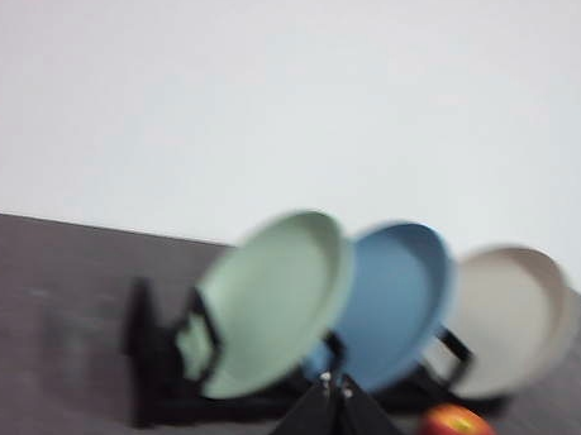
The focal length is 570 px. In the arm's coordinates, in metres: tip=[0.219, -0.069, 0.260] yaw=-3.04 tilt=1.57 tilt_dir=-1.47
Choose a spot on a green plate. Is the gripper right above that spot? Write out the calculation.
Green plate: at (275, 300)
Spot straight below the gripper: below the picture
Offset right in the picture ~ -0.015 m
Offset up in the picture ~ 0.387 m
Picture right, in the arm's axes = (cos(yaw), sin(yaw)) = (cos(-3.04), sin(-3.04)) = (-0.995, -0.101)
Picture up, in the arm's axes = (-sin(yaw), cos(yaw)) = (0.101, -0.995)
Move = offset right * picture right + offset up * picture up = -0.015 * (-0.995, -0.101) + 0.387 * (0.101, -0.995) = (0.054, -0.384) m
Goal = tip + move = (0.219, -0.069) + (0.054, -0.384) = (0.273, -0.453) m
Distance to move = sqrt(0.054**2 + (-0.384)**2) = 0.388 m
Lined up (within 0.02 m)? 0.388 >= 0.02, so no
